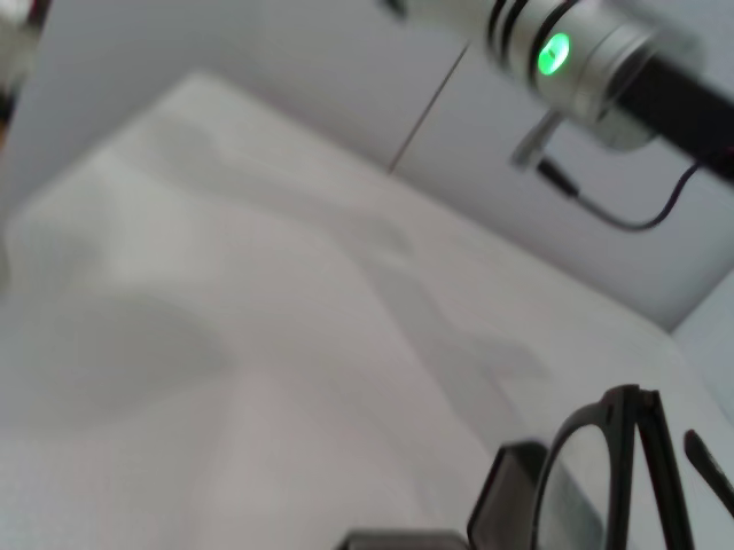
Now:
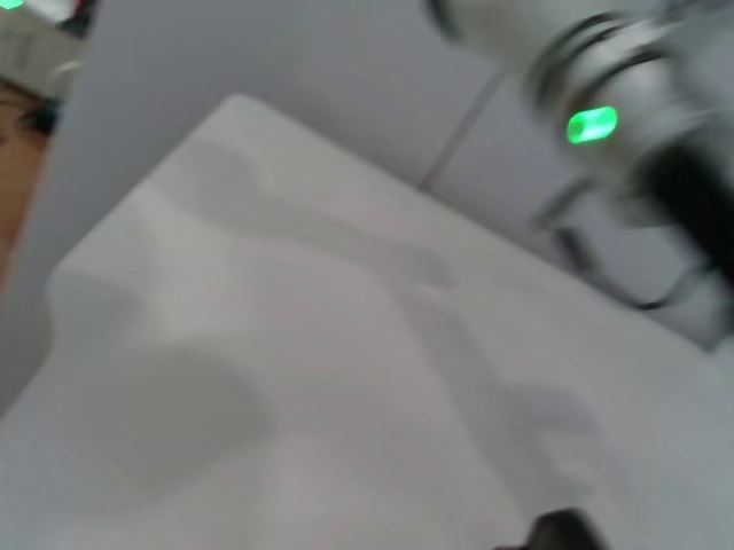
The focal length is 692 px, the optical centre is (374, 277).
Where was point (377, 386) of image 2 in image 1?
[340, 345]
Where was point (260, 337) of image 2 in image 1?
[222, 293]
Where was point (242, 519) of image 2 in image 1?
[200, 457]
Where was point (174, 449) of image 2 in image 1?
[131, 390]
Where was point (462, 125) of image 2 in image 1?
[428, 106]
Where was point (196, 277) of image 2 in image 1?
[157, 234]
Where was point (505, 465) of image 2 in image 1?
[466, 423]
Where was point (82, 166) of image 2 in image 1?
[44, 146]
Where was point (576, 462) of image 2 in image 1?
[536, 424]
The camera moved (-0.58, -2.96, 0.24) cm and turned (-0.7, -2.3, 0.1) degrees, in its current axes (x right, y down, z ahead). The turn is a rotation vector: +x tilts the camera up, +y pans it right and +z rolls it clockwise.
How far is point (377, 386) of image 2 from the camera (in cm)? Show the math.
In image 1: (340, 345)
Lens distortion: small
Without the rotation = (340, 345) rotated by (0.7, 2.3, -0.1) degrees = (368, 336)
Disparity in y = 336 - 386 = -50 px
Pixels from centre = 336 - 277 = 59 px
Depth = (focal length · move down - pixels from centre · move ahead) / disparity = (692 · (-2.96) - 59 · 0.24) / (-50) = (-2048.32 - 14.16) / (-50) = -2062.48 / (-50) = 41.2 cm
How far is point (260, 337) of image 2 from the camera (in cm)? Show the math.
In image 1: (222, 293)
Lens distortion: small
Without the rotation = (222, 293) rotated by (0.7, 2.3, -0.1) degrees = (251, 285)
Disparity in y = 285 - 337 = -52 px
Pixels from centre = 285 - 277 = 8 px
Depth = (focal length · move down - pixels from centre · move ahead) / disparity = (692 · (-2.96) - 8 · 0.24) / (-52) = (-2048.32 - 1.92) / (-52) = -2050.24 / (-52) = 39.4 cm
